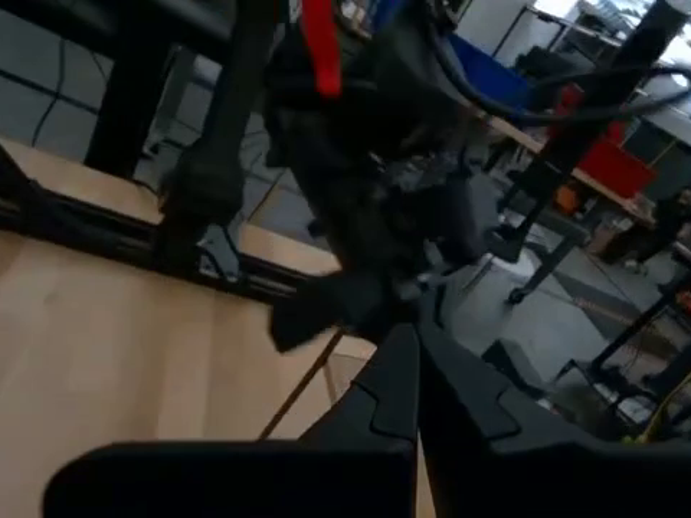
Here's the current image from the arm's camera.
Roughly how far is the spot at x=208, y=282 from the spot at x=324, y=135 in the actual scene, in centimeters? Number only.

39.2

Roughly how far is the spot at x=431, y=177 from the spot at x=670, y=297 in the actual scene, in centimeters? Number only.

295.8

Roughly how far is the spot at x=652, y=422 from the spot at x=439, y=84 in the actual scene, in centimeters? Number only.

258.3

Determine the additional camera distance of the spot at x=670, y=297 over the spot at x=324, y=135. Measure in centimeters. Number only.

228.9

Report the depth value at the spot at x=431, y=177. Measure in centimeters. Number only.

27.4

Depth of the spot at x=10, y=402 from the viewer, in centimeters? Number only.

40.9

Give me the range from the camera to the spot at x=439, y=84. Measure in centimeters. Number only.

25.7

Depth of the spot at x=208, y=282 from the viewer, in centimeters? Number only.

63.5

